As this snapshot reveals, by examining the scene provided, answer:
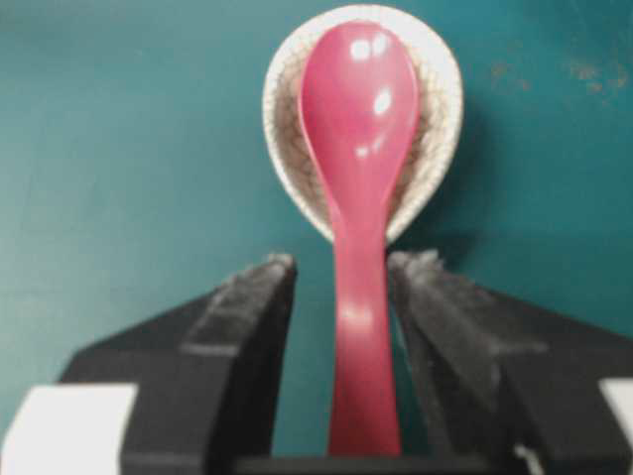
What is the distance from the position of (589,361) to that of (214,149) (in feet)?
0.559

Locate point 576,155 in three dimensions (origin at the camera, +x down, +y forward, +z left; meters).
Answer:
(-0.029, 0.226, -0.091)

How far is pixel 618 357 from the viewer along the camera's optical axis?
83 millimetres

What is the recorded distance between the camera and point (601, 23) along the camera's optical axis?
0.251 m

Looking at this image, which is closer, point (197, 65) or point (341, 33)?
point (341, 33)

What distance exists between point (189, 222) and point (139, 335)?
0.422 ft

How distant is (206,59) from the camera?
0.248m

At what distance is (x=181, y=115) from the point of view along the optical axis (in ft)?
0.777

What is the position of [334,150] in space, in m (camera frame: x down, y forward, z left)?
(-0.028, 0.210, -0.006)

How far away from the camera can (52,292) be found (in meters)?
0.207

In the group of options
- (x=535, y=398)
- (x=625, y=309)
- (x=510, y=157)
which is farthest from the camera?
(x=510, y=157)

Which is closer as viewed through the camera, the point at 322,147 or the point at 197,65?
the point at 322,147

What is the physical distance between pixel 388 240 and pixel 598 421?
116 mm

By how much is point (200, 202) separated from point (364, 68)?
0.072 meters

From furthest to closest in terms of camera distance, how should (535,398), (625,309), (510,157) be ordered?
(510,157)
(625,309)
(535,398)

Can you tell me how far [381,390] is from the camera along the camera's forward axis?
0.166 meters

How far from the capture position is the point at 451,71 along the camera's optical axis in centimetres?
20.5

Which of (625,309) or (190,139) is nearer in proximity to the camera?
(625,309)

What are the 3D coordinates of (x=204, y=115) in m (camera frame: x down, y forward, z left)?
(-0.045, 0.236, 0.041)

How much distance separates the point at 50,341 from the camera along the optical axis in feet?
0.654

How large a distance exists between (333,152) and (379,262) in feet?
0.152

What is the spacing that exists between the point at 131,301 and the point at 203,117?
7.4 cm

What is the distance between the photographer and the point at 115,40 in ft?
0.830
